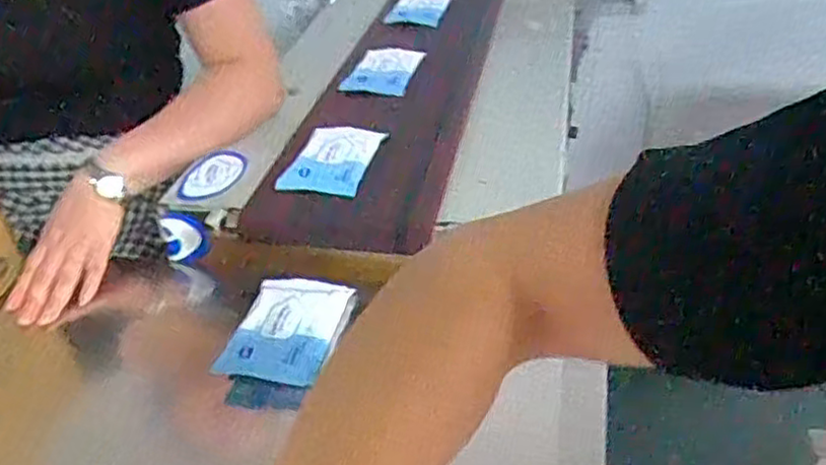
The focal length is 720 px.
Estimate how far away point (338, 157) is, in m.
0.819
